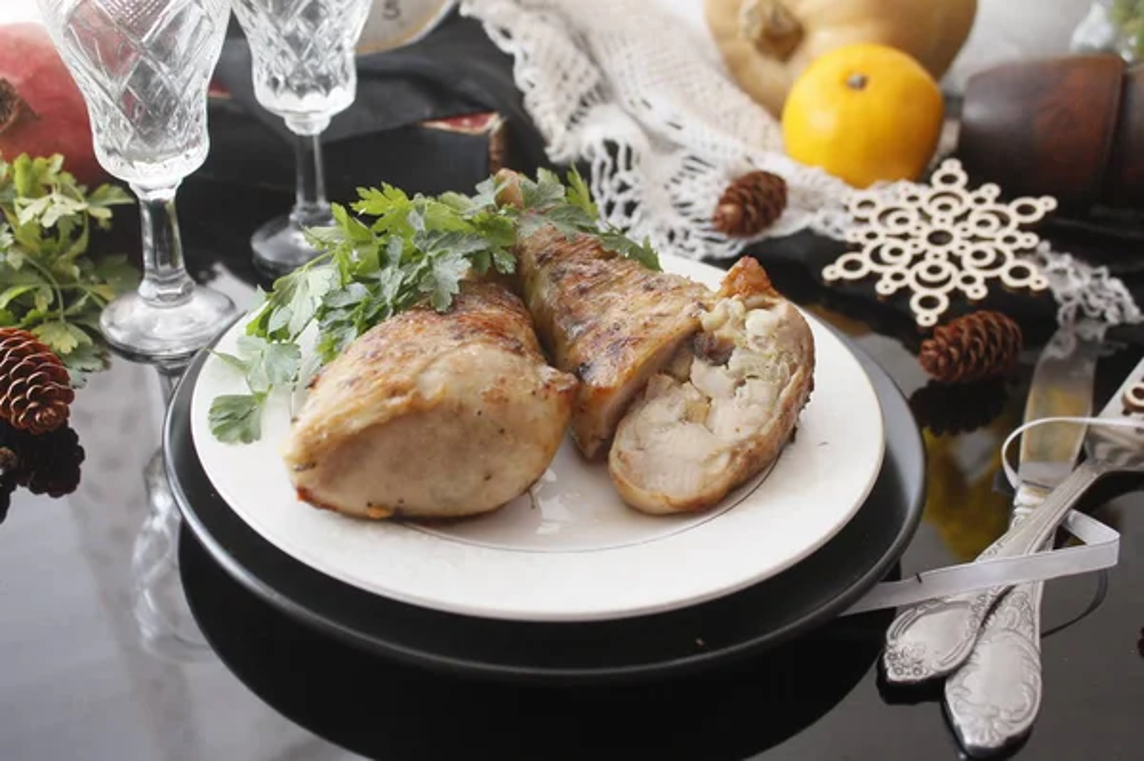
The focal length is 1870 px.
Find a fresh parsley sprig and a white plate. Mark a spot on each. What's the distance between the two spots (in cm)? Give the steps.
Fresh parsley sprig: pixel (399, 273), depth ≈ 71.0 cm
White plate: pixel (569, 514), depth ≈ 68.3 cm
Gap in the image plane ≈ 11.0 cm
Depth gap = 71.0 − 68.3 = 2.7 cm
Straight-line distance = √(gap in the image plane² + depth gap²) = √(11.0² + 2.7²) = 11.3 cm
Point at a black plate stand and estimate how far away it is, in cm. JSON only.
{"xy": [553, 643], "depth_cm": 61.5}
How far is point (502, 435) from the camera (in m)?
0.650
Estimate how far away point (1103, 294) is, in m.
0.914
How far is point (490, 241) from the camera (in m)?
0.737
